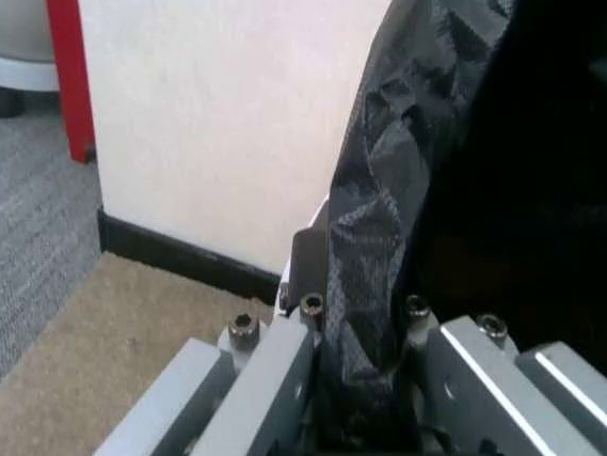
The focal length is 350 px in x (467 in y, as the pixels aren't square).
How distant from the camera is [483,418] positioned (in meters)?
0.071

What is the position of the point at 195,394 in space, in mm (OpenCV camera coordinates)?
(-22, 26, 73)

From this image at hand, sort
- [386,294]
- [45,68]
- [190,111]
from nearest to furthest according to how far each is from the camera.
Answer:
[386,294] → [190,111] → [45,68]

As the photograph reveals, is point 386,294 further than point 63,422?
No

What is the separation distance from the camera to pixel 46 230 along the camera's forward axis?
1.969 feet

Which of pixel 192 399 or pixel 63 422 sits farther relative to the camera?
pixel 63 422

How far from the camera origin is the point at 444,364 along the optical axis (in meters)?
0.082

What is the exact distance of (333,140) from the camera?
451 millimetres

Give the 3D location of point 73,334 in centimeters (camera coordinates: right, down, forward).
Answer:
(-31.8, 11.1, 48.8)

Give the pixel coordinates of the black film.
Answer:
(374,253)

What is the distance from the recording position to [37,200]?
25.17 inches

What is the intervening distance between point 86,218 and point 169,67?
12.76 inches

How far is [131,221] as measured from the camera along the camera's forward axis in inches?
22.56

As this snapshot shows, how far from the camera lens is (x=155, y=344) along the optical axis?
0.506m

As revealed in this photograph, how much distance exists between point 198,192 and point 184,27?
0.578 ft

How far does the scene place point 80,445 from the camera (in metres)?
0.401

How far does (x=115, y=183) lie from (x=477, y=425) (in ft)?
1.904

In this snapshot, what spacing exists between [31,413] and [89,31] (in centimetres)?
35.4
